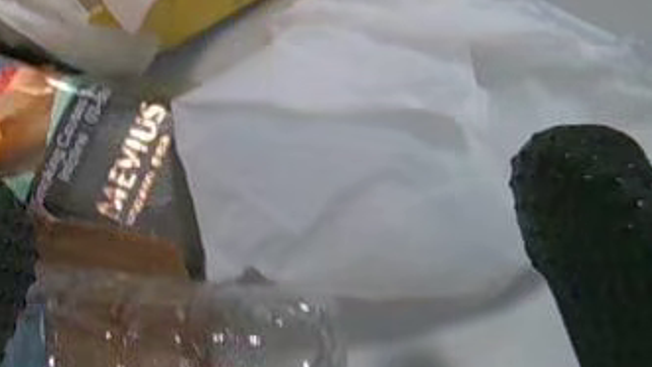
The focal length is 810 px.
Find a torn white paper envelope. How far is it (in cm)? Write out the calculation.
Position in the image: (345, 156)
Edges: (250, 268), (559, 12)
Size in the image = √((559 − 250)² + (268 − 12)²) = 401 px
True size ≈ 8.0 cm
Depth = focal length × true size / size in the image = 810 × 8.0 / 401 = 16.2 cm
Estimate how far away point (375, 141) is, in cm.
15.6
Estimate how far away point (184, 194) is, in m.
0.16
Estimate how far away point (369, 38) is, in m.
0.16
